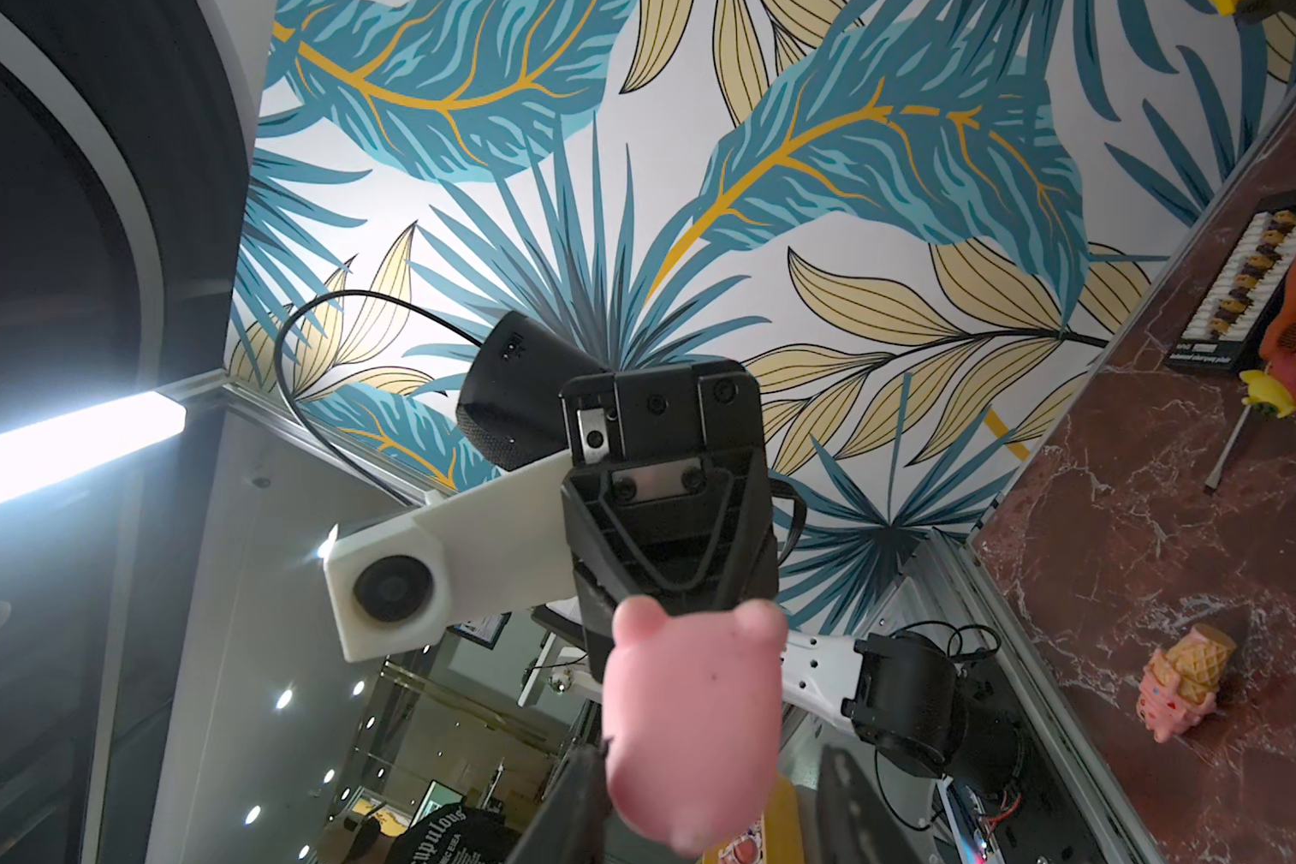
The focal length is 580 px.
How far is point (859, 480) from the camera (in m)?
0.755
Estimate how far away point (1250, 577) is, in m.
0.375
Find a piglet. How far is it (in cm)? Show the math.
Position in the image: (695, 678)
Opposite edges: (602, 719), (779, 732)
Size in the image = sqrt((779 - 602)^2 + (732 - 719)^2) = 177 px
Real size: about 3.1 cm
Distance = focal length * real size / size in the image = 580 * 3.1 / 177 = 10.2 cm
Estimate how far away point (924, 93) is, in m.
0.603
